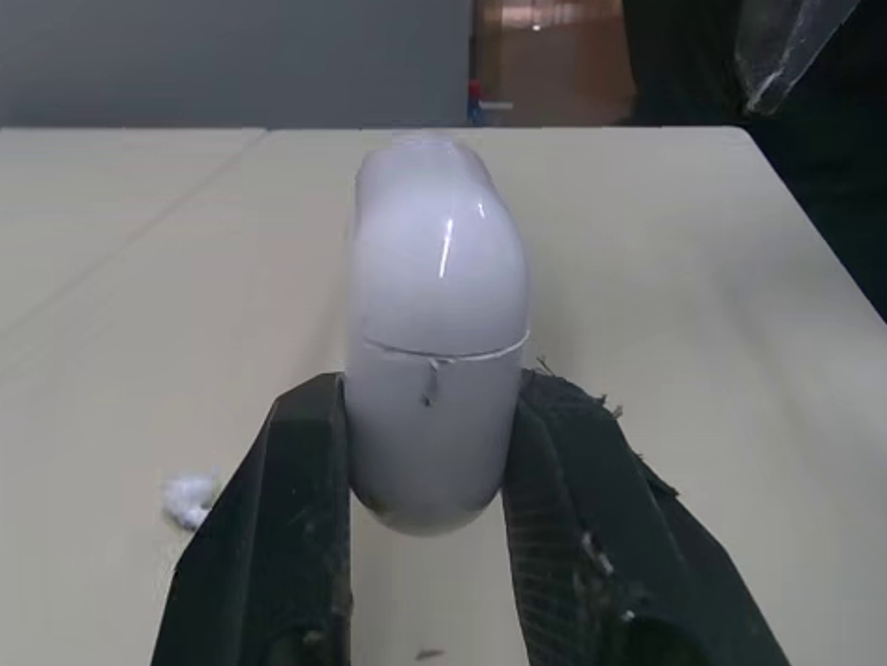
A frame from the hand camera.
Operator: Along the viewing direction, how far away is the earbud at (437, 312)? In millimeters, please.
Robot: About 76 mm
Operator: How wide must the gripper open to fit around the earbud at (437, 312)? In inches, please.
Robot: About 0.7 in
